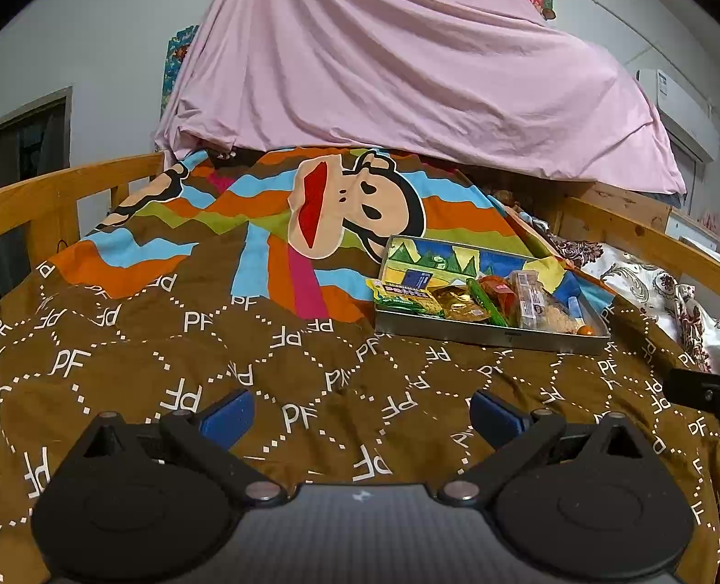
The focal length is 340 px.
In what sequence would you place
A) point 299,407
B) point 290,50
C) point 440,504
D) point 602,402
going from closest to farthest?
point 440,504 < point 299,407 < point 602,402 < point 290,50

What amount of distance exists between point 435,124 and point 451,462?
801 millimetres

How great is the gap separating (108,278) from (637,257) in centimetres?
95.8

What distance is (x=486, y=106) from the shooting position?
726 mm

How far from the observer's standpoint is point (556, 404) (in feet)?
0.977

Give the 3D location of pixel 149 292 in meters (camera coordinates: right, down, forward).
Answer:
(-0.215, -0.003, 0.299)

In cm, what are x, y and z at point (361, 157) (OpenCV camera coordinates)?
(0.3, -31.6, 75.0)

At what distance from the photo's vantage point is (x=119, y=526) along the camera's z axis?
0.122ft

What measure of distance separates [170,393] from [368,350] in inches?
8.56

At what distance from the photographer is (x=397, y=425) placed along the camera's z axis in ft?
0.815

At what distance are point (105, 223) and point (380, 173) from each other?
0.574 m

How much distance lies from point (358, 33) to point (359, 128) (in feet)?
1.026

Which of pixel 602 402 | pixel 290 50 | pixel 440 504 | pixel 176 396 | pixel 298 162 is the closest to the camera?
pixel 440 504

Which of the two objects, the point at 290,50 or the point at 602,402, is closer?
the point at 602,402

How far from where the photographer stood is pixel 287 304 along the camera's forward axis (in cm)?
41.0

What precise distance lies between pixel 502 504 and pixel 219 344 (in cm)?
28.3

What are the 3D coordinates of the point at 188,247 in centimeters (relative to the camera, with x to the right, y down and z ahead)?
(-22.5, -6.1, 40.5)

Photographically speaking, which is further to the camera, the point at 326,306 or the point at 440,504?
the point at 326,306

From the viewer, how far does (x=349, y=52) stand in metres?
0.776

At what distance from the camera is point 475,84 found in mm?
725

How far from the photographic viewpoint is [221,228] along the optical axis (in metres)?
0.492

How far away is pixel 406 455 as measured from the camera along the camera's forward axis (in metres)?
0.227

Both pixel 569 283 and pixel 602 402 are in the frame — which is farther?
pixel 569 283
